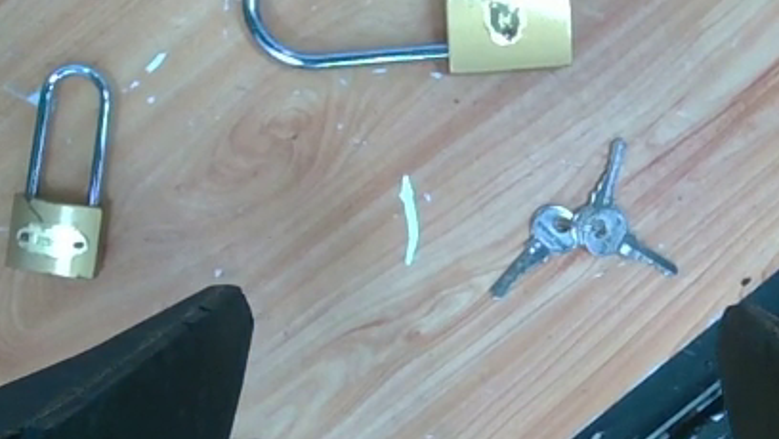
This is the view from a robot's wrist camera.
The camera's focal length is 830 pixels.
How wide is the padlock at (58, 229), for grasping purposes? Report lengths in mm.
I'd estimate 26 mm.
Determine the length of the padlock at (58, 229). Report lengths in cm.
About 7.3 cm.
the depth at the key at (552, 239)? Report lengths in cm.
About 32.0 cm from the camera.
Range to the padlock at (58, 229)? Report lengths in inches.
Its depth is about 11.1 in.
